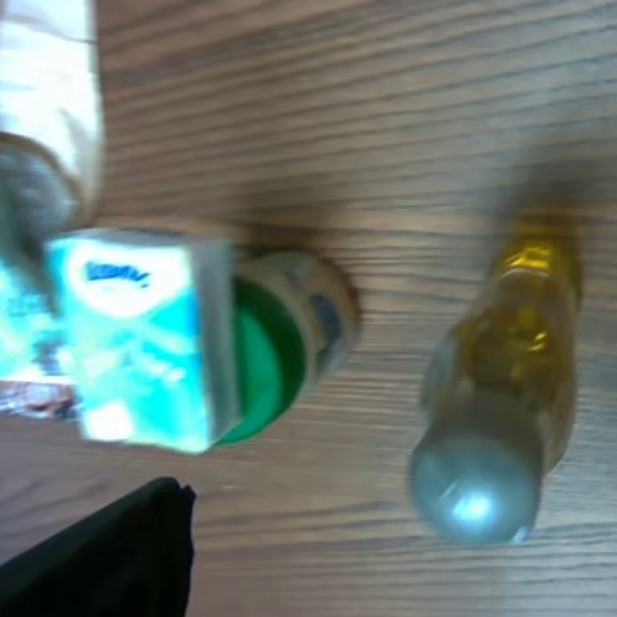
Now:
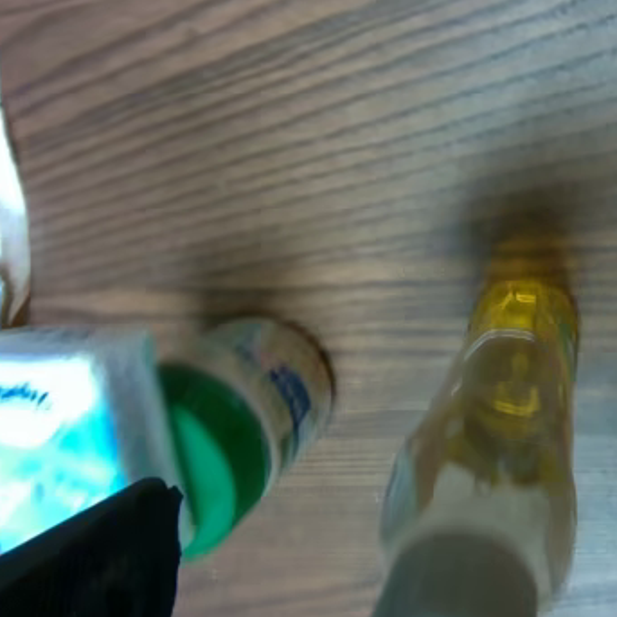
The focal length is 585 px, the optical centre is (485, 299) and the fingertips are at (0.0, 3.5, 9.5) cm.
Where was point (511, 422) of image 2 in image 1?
[524, 354]
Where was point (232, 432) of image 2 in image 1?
[281, 336]
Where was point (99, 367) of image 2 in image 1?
[190, 260]
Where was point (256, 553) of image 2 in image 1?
[269, 469]
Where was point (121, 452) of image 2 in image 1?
[198, 334]
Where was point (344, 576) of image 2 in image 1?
[345, 497]
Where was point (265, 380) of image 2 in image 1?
[307, 302]
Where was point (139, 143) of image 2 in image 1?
[212, 87]
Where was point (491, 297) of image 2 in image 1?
[510, 252]
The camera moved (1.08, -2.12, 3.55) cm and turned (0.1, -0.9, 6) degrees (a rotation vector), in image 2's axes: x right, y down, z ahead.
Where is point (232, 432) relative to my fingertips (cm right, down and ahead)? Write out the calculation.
Match in image 1: (281, 336)
Lens distortion: small
With the camera's turn undone = (281, 336) rotated by (-0.1, 0.9, -6) degrees = (296, 357)
Disparity in y = 357 - 432 = -75 px
Pixels from centre = 357 - 299 = 58 px
Depth = (focal length × move down - pixels from centre × move ahead) / disparity = (585 × (-2.12) - 58 × 3.55) / (-75) = (-1240.2 - 205.9) / (-75) = -1446.1 / (-75) = 19.3 cm
Right of the camera = (x - centre x) × depth / focal length = (232 - 485) × 19.3 / 585 = -8.3 cm
Down from the camera = (y - centre y) × depth / focal length = (432 - 299) × 19.3 / 585 = 4.4 cm
From the fingertips = (right, down, depth) - fingertips = (-8.3, 4.4, 19.3) - (0.0, 3.5, 9.5) = (-8.3, 0.9, 9.8) cm
Between the fingers? no
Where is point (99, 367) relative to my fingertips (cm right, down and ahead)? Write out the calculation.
Match in image 1: (190, 260)
Lens distortion: small
With the camera's turn undone = (190, 260) rotated by (-0.1, 0.9, -6) degrees = (199, 292)
Disparity in x = 199 - 99 = 100 px
Pixels from centre = 199 - 485 = -286 px
Depth = (focal length × move right - pixels from centre × move ahead) / disparity = (585 × 1.08 - (-286) × 3.55) / 100 = (631.8 - (-1015.3)) / 100 = 1647.1 / 100 = 16.5 cm
Right of the camera = (x - centre x) × depth / focal length = (99 - 485) × 16.5 / 585 = -10.9 cm
Down from the camera = (y - centre y) × depth / focal length = (367 - 299) × 16.5 / 585 = 1.9 cm
From the fingertips = (right, down, depth) - fingertips = (-10.9, 1.9, 16.5) - (0.0, 3.5, 9.5) = (-10.9, -1.6, 7.0) cm
Between the fingers? no
